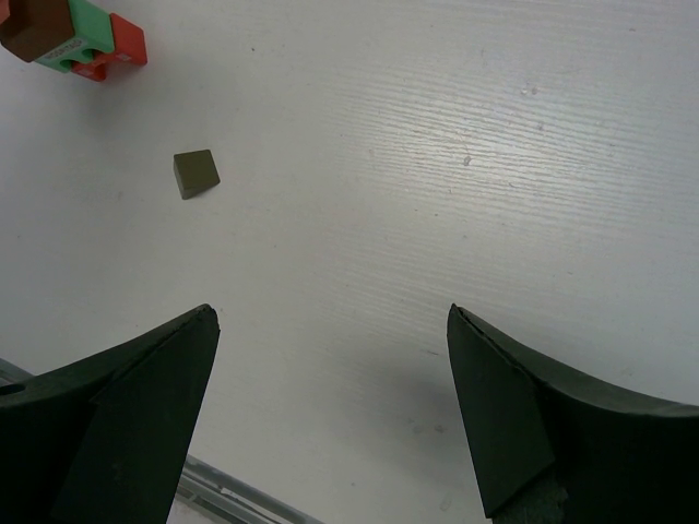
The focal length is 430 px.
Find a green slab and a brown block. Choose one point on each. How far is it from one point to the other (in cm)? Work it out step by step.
Green slab: pixel (93, 37), depth ≈ 31.5 cm
Brown block: pixel (194, 168), depth ≈ 33.5 cm
Gap across the image ≈ 11.7 cm
Depth gap = 33.5 − 31.5 = 2.0 cm
Total distance = √(gap across the image² + depth gap²) = √(11.7² + 2.0²) = 11.9 cm
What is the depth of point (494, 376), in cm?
10.3
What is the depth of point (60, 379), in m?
0.082
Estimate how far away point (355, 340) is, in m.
0.309
